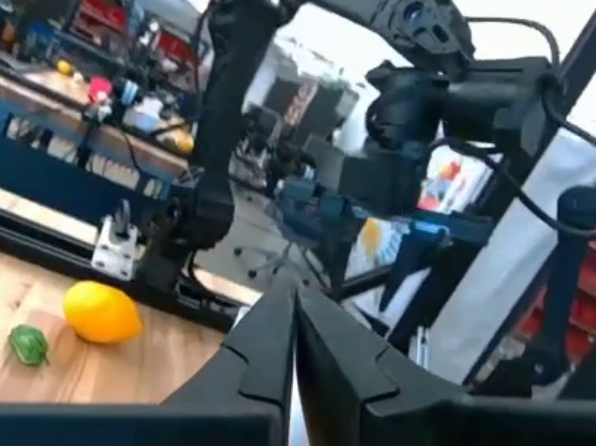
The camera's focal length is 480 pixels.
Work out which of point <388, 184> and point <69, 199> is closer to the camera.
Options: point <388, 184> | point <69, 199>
point <388, 184>
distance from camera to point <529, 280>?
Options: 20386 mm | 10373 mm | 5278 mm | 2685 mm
2685 mm
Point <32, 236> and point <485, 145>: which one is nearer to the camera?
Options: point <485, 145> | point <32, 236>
point <485, 145>
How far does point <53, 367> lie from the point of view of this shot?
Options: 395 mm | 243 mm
395 mm
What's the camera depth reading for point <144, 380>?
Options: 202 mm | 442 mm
442 mm
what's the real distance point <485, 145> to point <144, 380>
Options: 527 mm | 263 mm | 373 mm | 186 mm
373 mm
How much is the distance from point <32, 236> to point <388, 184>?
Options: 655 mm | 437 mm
437 mm
